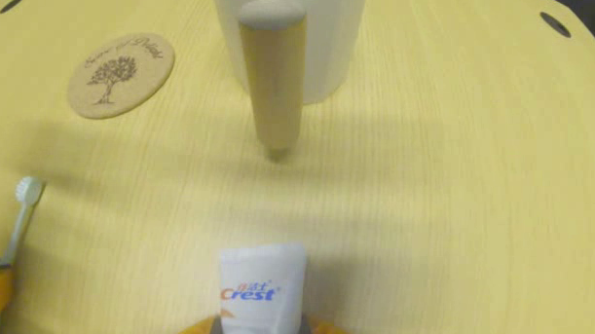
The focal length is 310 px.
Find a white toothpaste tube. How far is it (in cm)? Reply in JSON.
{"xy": [259, 315], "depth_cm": 12.0}
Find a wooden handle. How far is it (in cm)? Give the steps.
Location: (272, 76)
Opposite edges: (246, 79), (303, 79)
Span in the image = 303 - 246 = 57 px
Real span ≈ 2.0 cm
Depth = focal length × real span / span in the image = 310 × 2.0 / 57 = 10.9 cm
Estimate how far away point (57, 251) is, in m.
0.163
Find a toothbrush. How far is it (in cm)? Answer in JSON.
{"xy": [28, 193], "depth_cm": 17.3}
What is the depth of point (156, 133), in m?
0.185
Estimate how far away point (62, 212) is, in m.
0.172
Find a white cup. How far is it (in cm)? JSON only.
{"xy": [287, 13], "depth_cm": 8.0}
